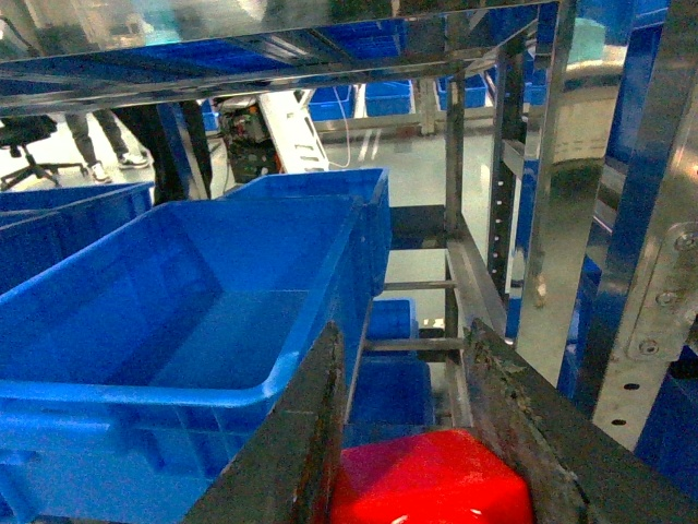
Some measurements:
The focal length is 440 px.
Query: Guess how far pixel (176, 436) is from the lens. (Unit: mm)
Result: 301 millimeters
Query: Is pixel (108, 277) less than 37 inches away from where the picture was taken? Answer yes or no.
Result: Yes
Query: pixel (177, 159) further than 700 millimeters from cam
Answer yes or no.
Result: Yes
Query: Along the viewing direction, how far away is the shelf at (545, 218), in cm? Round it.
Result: 28 centimeters
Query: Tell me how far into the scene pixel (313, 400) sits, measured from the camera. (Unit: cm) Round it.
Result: 7 centimeters
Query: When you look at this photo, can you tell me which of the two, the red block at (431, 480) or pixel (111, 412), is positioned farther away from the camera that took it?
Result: Pixel (111, 412)
